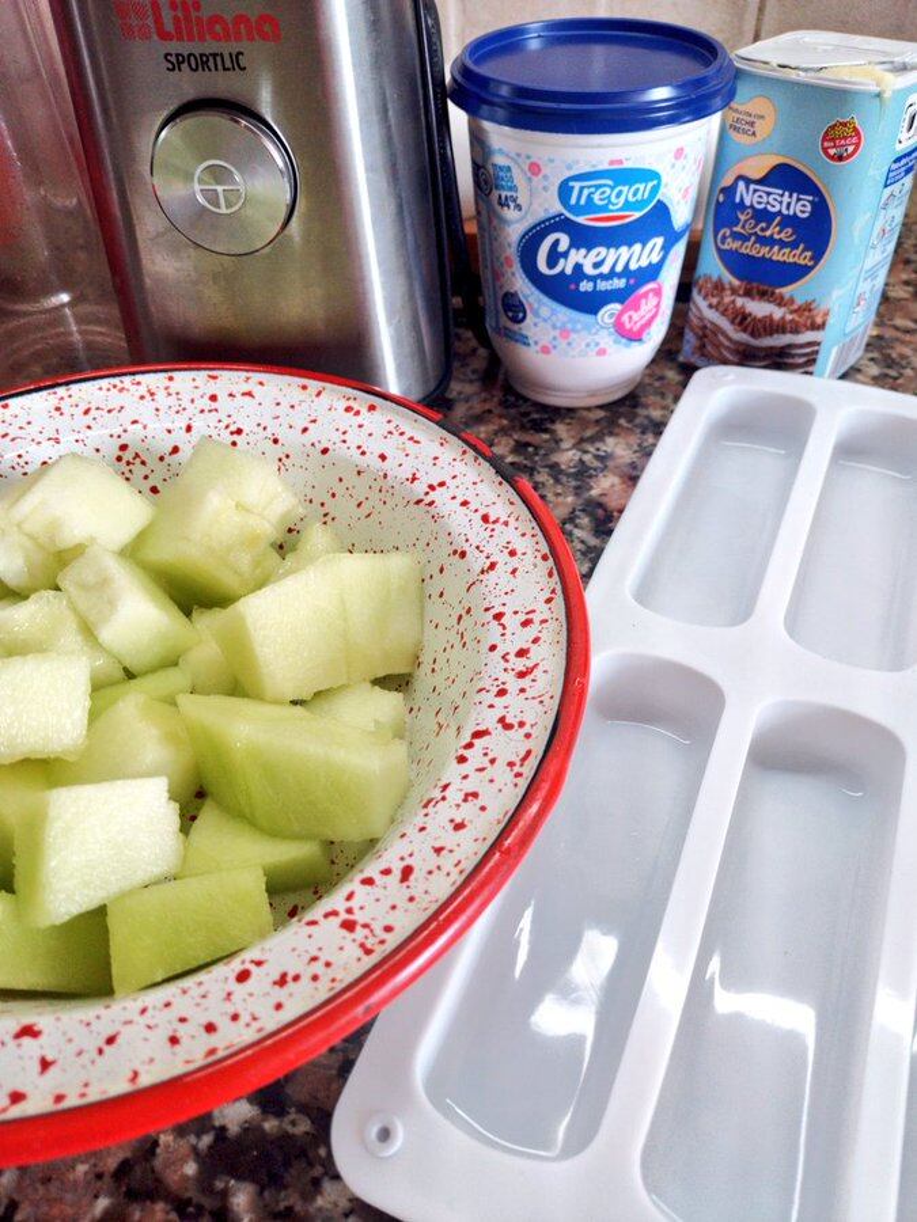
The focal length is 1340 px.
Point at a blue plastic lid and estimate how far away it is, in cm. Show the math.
Position in the image: (591, 75)
Endpoints: (453, 78), (732, 72)
Span in the image = √((732 − 453)² + (78 − 72)²) = 279 px
Actual span ≈ 8.1 cm
Distance from the camera = focal length × actual span / span in the image = 1340 × 8.1 / 279 = 38.9 cm
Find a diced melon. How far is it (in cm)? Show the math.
Position in the image: (295, 769)
Endpoints: (189, 731), (398, 801)
Span in the image = √((398 − 189)² + (801 − 731)²) = 220 px
Actual span ≈ 4.9 cm
Distance from the camera = focal length × actual span / span in the image = 1340 × 4.9 / 220 = 29.8 cm
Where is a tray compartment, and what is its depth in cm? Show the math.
Position in the image: (578, 919)
Endpoints: (496, 1143), (675, 663)
Span in the image = √((675 − 496)² + (1143 − 663)²) = 512 px
Actual span ≈ 12.5 cm
Distance from the camera = focal length × actual span / span in the image = 1340 × 12.5 / 512 = 32.7 cm
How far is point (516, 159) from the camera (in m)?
0.39
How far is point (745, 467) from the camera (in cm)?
45.2
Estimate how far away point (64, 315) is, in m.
0.48
